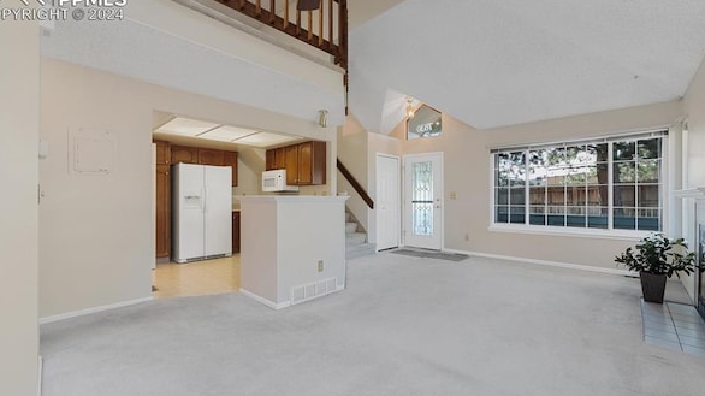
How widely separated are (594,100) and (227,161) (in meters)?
6.26

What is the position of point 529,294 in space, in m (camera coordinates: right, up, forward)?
(2.01, -1.08, 3.59)

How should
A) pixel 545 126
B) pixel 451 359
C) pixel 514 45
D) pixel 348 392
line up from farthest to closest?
pixel 545 126 > pixel 514 45 > pixel 451 359 > pixel 348 392

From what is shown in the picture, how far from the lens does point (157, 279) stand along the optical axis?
14.2 feet

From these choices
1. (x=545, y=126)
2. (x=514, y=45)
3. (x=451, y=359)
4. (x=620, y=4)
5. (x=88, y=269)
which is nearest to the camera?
(x=451, y=359)

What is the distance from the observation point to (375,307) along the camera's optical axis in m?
3.20

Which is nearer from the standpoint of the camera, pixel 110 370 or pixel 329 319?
pixel 110 370

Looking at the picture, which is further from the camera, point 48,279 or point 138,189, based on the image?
point 138,189

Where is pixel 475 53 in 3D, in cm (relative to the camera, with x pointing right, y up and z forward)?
(157, 183, 402)

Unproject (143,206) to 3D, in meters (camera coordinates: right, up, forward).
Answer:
(-2.21, -0.09, 3.48)

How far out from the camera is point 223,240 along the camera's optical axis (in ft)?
19.2

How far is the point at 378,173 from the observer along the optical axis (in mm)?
6476

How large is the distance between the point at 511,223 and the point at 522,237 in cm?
33

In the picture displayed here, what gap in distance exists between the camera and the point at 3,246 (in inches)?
47.8

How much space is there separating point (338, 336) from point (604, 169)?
4.68 metres

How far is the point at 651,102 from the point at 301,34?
182 inches

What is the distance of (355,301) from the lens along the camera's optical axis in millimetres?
3405

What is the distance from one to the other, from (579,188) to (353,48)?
4.13 metres

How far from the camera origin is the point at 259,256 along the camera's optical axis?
3474mm

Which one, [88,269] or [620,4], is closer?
[620,4]

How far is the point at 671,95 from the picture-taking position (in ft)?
12.8

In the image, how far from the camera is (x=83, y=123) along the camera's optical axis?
10.2 feet

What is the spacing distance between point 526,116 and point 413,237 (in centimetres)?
313
